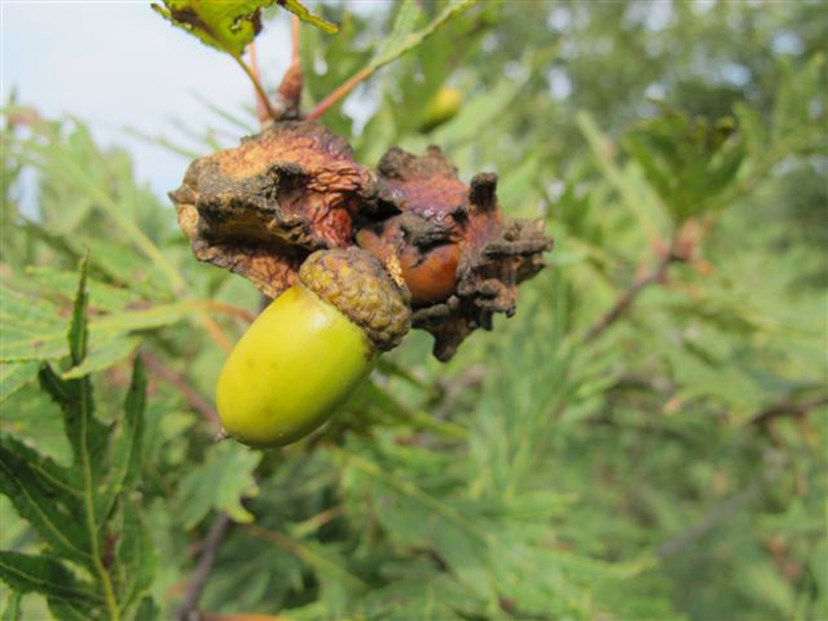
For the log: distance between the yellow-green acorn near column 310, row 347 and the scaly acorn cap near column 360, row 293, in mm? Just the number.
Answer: 9
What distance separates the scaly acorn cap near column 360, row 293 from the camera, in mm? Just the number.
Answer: 131
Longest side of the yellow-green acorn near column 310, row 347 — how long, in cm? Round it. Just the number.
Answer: 3
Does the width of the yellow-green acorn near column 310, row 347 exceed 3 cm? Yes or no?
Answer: No
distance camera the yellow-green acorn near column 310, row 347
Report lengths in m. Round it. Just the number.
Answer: 0.13
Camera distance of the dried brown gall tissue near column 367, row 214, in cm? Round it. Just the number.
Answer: 14
